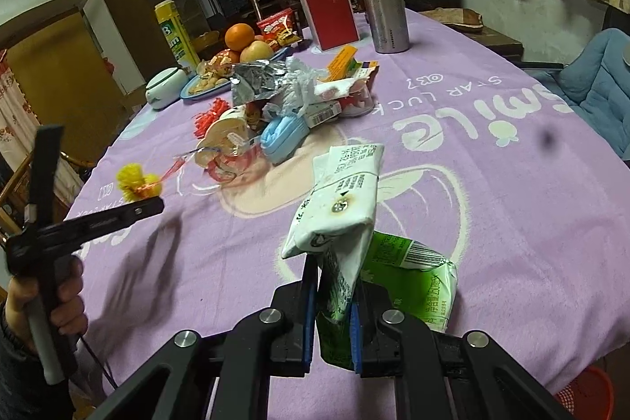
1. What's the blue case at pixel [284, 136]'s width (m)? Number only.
0.043
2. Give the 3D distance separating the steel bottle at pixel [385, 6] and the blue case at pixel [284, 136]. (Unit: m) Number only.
0.318
